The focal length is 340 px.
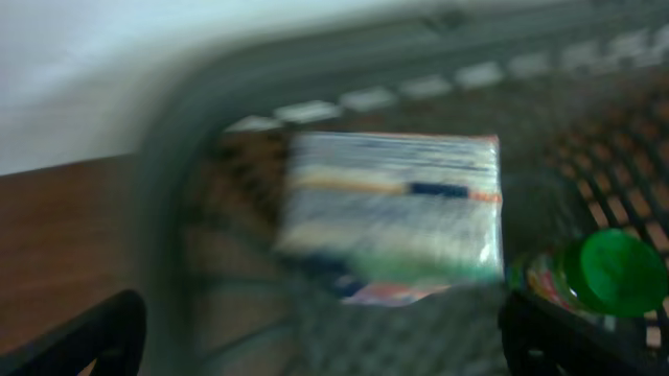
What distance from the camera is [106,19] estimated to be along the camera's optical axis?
0.257 metres

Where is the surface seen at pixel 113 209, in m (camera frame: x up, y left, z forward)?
(-0.026, 0.274, 0.416)

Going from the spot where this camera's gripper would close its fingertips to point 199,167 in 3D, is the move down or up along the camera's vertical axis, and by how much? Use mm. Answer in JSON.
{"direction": "up", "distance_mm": 45}

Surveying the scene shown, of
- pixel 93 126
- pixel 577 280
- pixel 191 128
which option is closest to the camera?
pixel 191 128

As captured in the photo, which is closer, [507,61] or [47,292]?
[507,61]

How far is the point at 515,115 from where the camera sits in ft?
0.927

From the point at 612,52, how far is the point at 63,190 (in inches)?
22.48

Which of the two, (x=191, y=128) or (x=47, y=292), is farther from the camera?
(x=47, y=292)

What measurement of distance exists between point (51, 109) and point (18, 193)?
0.164 m

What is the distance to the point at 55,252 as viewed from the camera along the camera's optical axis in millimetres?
396

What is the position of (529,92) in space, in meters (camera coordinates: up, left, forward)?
(0.071, -0.144, 0.249)

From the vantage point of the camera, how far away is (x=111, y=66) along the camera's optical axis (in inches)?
11.81

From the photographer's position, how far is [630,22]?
0.669 feet

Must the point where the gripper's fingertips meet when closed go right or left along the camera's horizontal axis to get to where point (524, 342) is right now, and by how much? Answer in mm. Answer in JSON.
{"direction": "right", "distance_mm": 45}

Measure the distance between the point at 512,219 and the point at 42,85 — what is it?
1.654 feet

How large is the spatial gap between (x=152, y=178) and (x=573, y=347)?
15.9 cm

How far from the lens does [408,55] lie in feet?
0.583

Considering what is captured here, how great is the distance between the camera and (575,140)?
1.186 ft

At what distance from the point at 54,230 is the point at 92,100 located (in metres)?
0.182

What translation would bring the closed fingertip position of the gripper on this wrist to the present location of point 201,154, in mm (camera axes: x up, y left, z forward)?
(52, 70, 83)

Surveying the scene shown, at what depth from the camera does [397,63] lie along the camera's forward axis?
0.591ft

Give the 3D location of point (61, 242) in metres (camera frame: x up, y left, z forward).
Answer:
(-0.065, 0.327, 0.400)

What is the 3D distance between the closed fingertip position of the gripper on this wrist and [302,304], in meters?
0.277

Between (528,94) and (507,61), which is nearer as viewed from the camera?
(507,61)

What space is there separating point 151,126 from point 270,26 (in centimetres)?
18.8

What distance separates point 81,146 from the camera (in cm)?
40.2

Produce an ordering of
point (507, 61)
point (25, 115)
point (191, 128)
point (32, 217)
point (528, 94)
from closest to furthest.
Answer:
1. point (191, 128)
2. point (507, 61)
3. point (528, 94)
4. point (25, 115)
5. point (32, 217)
